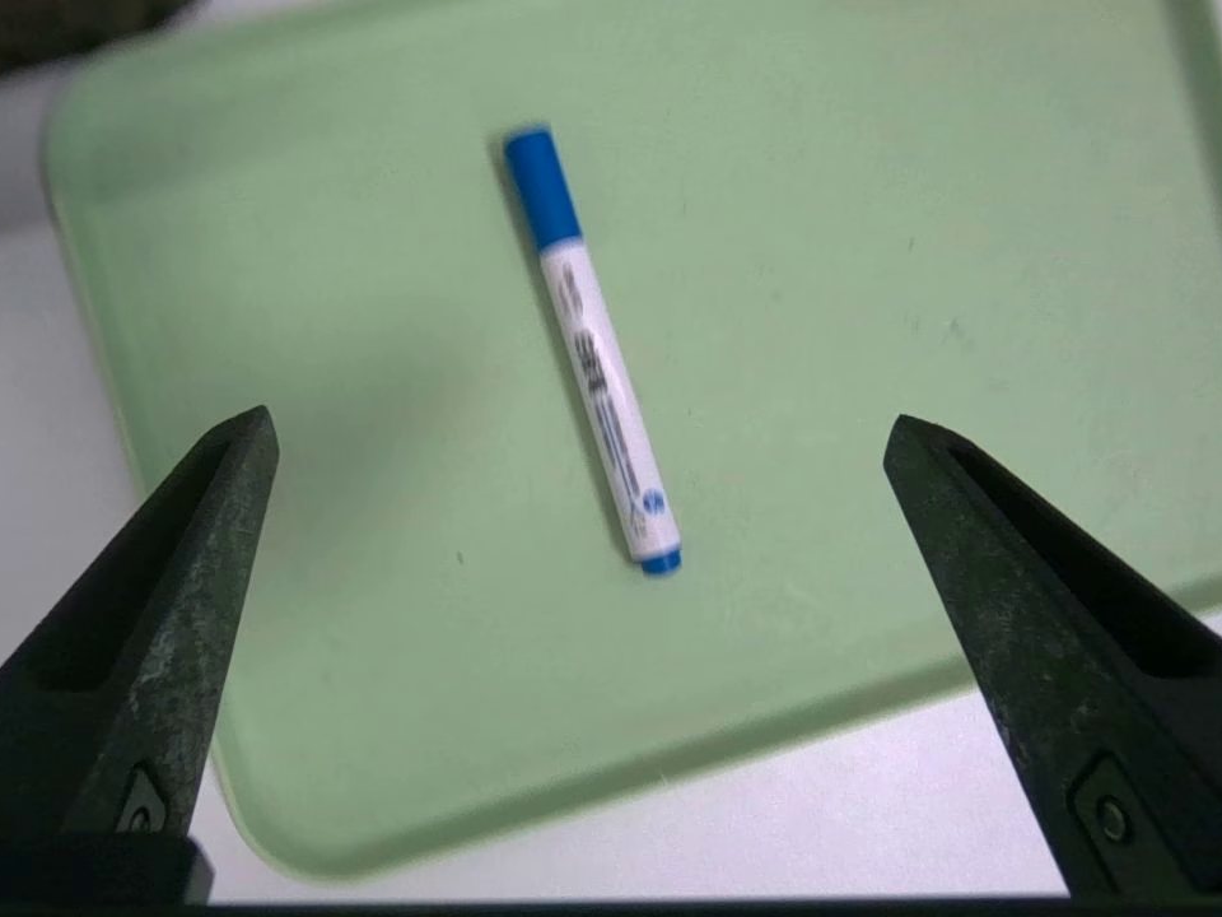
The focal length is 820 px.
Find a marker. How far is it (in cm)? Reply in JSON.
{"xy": [592, 348], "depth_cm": 27.1}
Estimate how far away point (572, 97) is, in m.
0.294
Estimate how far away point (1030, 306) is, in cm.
29.8
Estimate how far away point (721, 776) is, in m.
0.282
